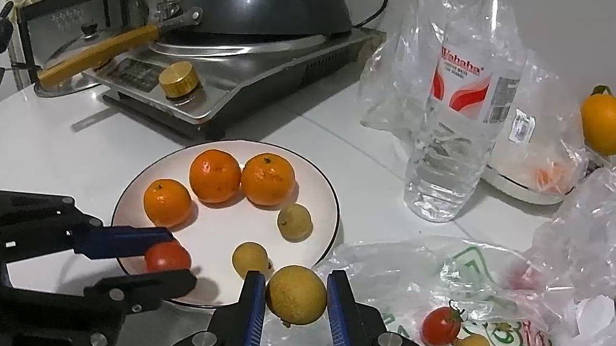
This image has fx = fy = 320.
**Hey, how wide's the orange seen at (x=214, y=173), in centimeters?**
Around 4.2 centimeters

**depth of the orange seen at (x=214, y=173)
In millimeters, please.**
Around 251 millimeters

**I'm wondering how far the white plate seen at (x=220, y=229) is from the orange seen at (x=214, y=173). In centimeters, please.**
Around 4.5 centimeters

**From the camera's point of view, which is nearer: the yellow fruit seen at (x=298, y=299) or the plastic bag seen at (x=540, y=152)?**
The yellow fruit

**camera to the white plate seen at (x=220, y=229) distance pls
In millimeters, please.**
Around 253 millimeters

